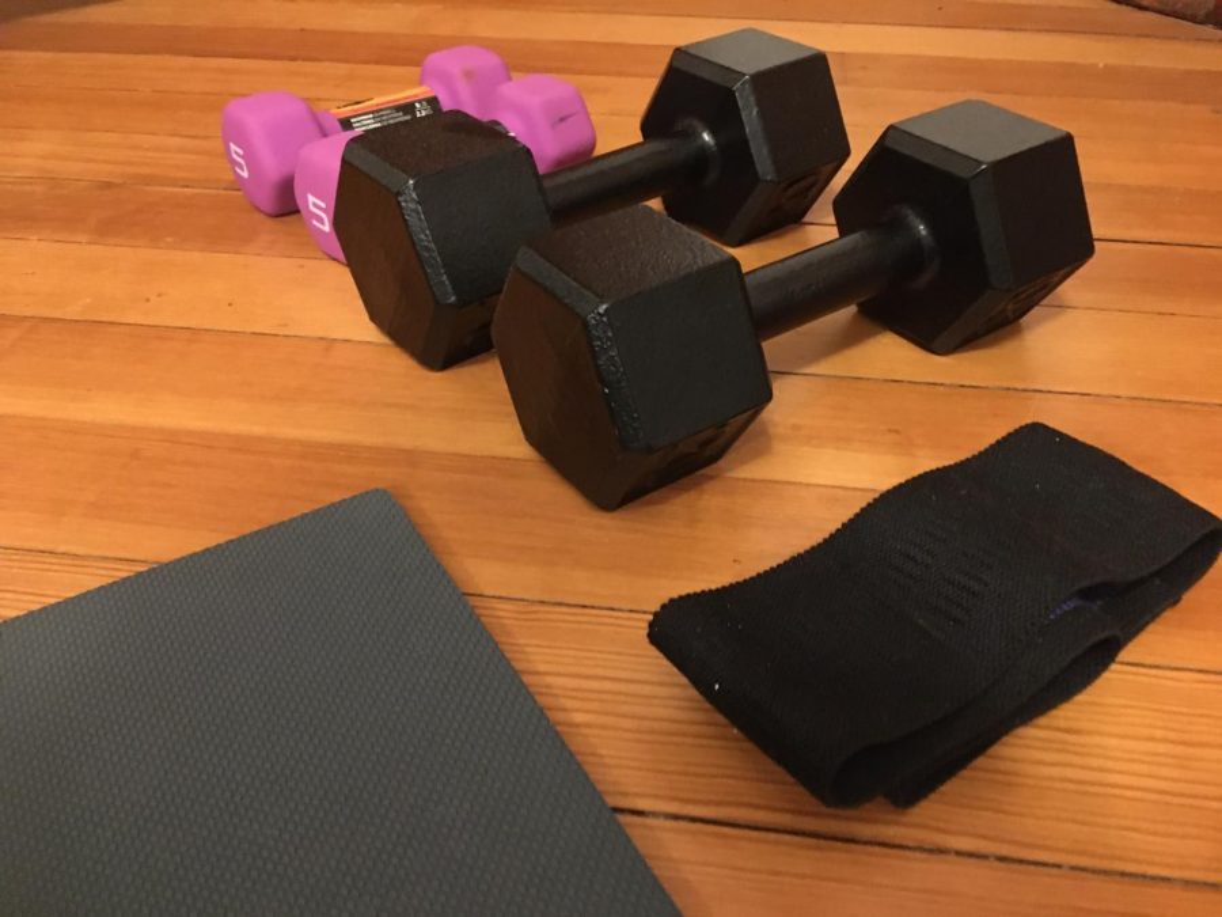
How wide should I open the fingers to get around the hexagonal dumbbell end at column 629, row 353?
10.5 centimetres.
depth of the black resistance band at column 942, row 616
61.7 centimetres.
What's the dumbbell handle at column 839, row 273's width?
3.0 centimetres.
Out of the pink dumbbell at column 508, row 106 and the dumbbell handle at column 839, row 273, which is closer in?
The dumbbell handle.
